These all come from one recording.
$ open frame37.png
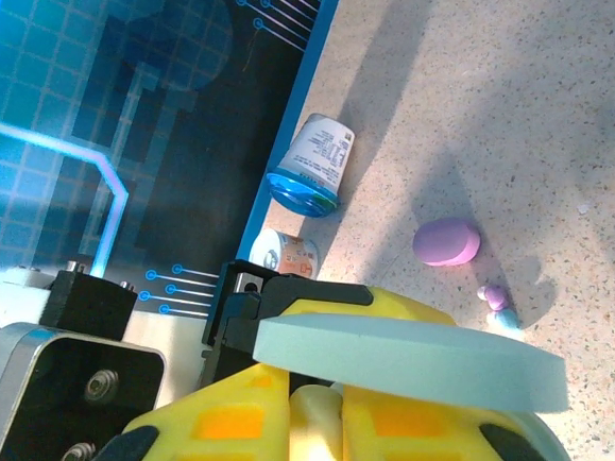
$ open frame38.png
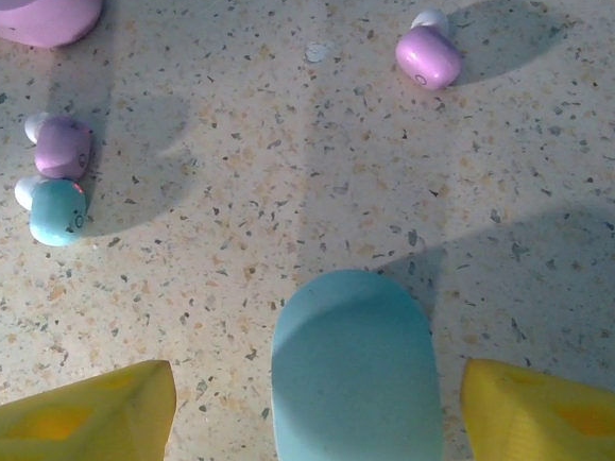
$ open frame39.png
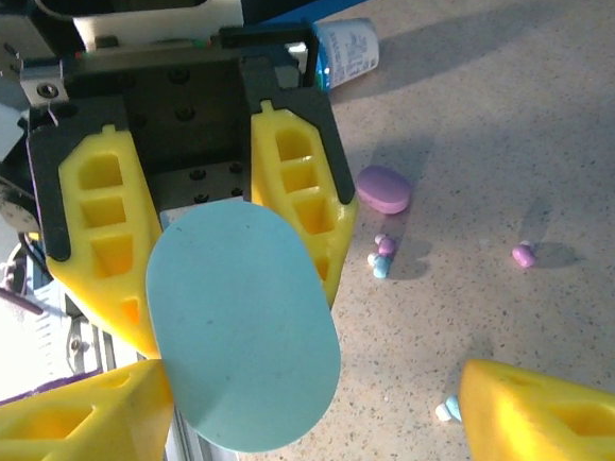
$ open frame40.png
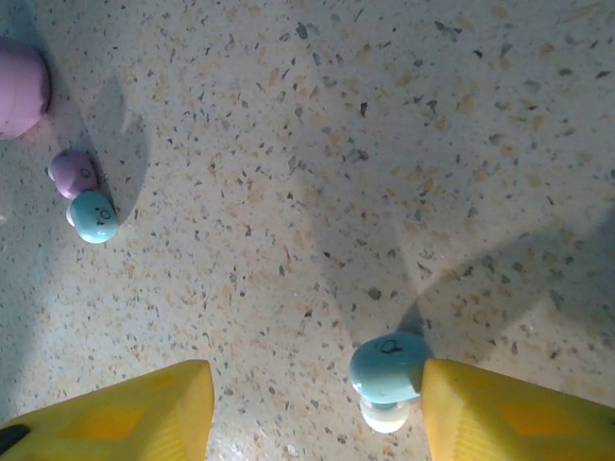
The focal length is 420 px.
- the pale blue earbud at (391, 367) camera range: 97mm
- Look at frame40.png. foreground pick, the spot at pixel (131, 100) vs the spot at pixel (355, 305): the spot at pixel (355, 305)
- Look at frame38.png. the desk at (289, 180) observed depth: 136mm
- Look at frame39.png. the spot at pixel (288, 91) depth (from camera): 127mm
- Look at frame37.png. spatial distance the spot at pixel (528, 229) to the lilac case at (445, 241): 66mm
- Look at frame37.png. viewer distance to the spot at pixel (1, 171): 543mm
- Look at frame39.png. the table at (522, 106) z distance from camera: 483mm
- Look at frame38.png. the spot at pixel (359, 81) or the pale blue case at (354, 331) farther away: the spot at pixel (359, 81)
